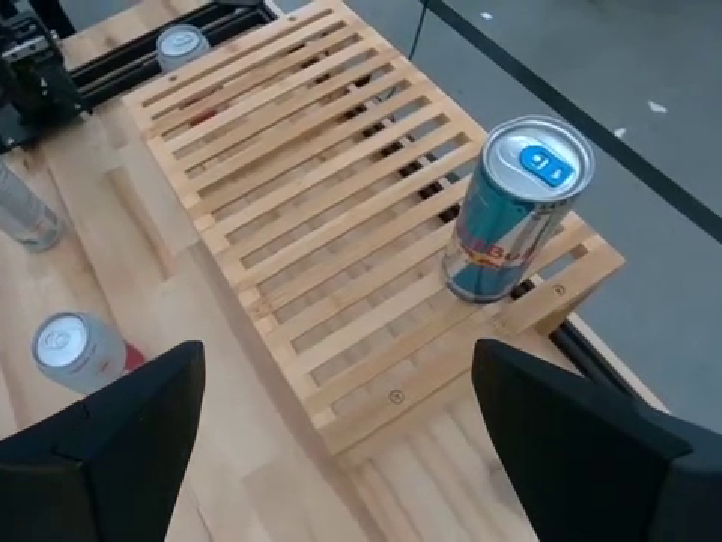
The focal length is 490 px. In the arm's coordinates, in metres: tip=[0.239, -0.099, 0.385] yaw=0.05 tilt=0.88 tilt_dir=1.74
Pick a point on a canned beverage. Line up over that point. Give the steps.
Canned beverage: pixel (534, 167)
Going straight down, the gripper lands at: (364, 503)
Gap right in the image ≈ 0.094 m
Gap up in the image ≈ 0.125 m
Image right, in the arm's axes = (cos(yaw), sin(yaw)) = (cos(0.05), sin(0.05)) = (0.999, 0.050)
Image up, in the arm's axes = (-sin(yaw), cos(yaw)) = (-0.050, 0.999)
Move = gap right · image right + gap up · image up = 0.094 · (0.999, 0.050) + 0.125 · (-0.050, 0.999) = (0.088, 0.130) m
Target = tip + move = (0.239, -0.099) + (0.088, 0.130) = (0.327, 0.031) m
Length of the move = √(0.088² + 0.130²) = 0.157 m
Lined up to begin with (within 0.02 m)? 0.157 ≥ 0.02, so no
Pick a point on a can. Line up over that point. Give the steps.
Can: pixel (83, 354)
Going straight down, the gripper lands at: (364, 503)
Gap right in the image ≈ -0.234 m
Gap up in the image ≈ 0.108 m
Image right, in the arm's axes = (cos(yaw), sin(yaw)) = (cos(0.05), sin(0.05)) = (0.999, 0.050)
Image up, in the arm's axes = (-sin(yaw), cos(yaw)) = (-0.050, 0.999)
Move = gap right · image right + gap up · image up = -0.234 · (0.999, 0.050) + 0.108 · (-0.050, 0.999) = (-0.239, 0.096) m
Target = tip + move = (0.239, -0.099) + (-0.239, 0.096) = (0.000, -0.003) m
Length of the move = √((-0.239)² + 0.096²) = 0.258 m
Lined up to begin with (within 0.02 m)? 0.258 ≥ 0.02, so no
